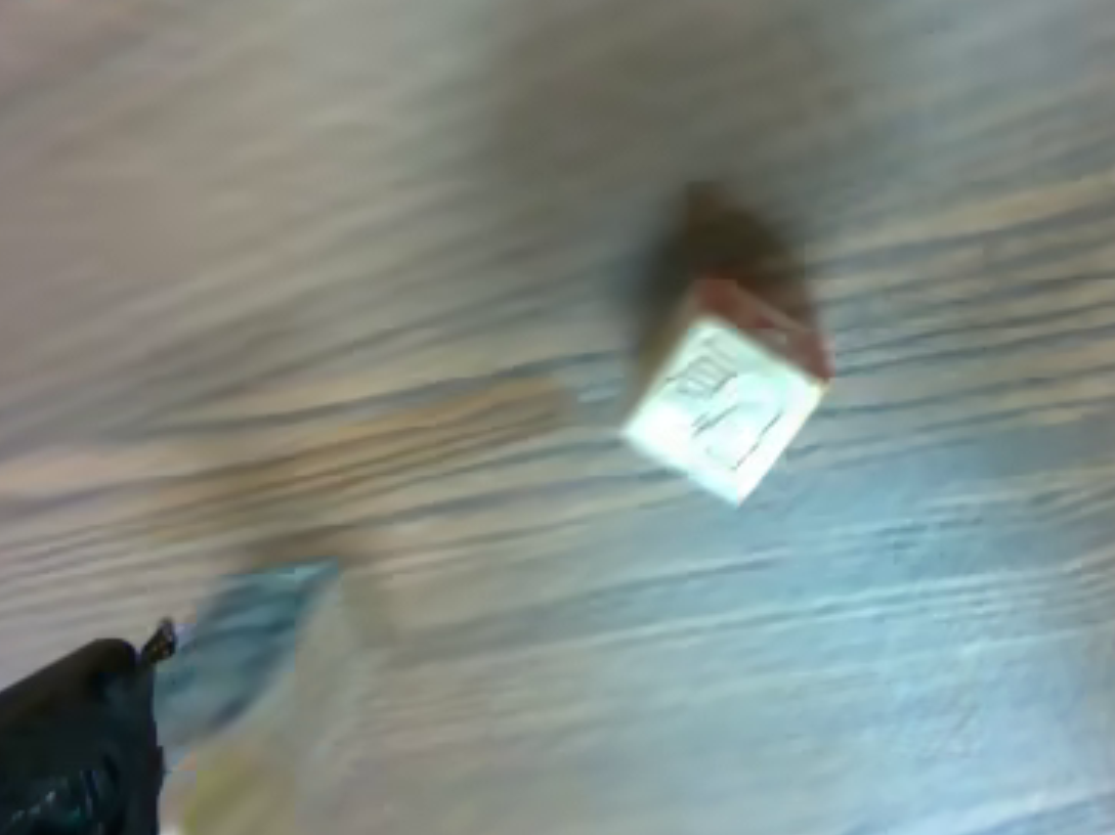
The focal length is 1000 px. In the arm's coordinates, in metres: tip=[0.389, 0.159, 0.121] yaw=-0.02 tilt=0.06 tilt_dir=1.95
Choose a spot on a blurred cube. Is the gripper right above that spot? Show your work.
Blurred cube: at (729, 403)
Spot straight below the gripper: (694, 323)
Gap right in the image ≈ 0.006 m
Gap up in the image ≈ -0.016 m
Image right, in the arm's axes = (cos(yaw), sin(yaw)) = (cos(-0.02), sin(-0.02)) = (1.000, -0.020)
Image up, in the arm's axes = (-sin(yaw), cos(yaw)) = (0.020, 1.000)
Move = gap right × image right + gap up × image up = 0.006 × (1.000, -0.020) + (-0.016) × (0.020, 1.000) = (0.006, -0.016) m
Goal = tip + move = (0.389, 0.159) + (0.006, -0.016) = (0.395, 0.143) m
Length of the move = √(0.006² + (-0.016)²) = 0.017 m
Lined up (within 0.02 m)? 0.017 < 0.02, so yes
